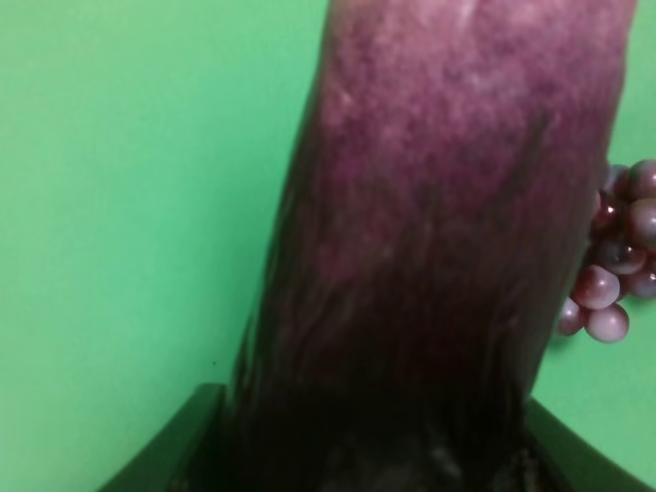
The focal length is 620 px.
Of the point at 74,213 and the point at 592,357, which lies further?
the point at 592,357

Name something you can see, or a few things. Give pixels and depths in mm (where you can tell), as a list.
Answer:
- purple skin (442,237)
- grapes (615,265): 267 mm

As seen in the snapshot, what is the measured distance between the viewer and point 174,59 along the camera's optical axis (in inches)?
10.83

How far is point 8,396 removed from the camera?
30.1 cm

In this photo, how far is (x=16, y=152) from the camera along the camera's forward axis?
276 mm

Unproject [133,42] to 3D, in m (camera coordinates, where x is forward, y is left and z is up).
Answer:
(0.272, 0.085, 0.088)

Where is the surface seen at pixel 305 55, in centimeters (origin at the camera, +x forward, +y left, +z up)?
(28.1, 1.1, 8.6)

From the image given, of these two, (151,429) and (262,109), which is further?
(151,429)

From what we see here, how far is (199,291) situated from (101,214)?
5.6 cm

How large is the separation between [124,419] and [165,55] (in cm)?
17.4

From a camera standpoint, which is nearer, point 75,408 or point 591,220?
point 591,220

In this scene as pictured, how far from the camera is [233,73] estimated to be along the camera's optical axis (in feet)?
0.916

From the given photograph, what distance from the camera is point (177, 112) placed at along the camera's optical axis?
0.280m

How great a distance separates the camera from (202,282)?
29.9 cm

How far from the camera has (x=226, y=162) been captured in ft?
0.944

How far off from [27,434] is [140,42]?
194mm

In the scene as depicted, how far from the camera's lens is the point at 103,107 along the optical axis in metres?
0.276

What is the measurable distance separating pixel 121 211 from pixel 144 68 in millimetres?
65
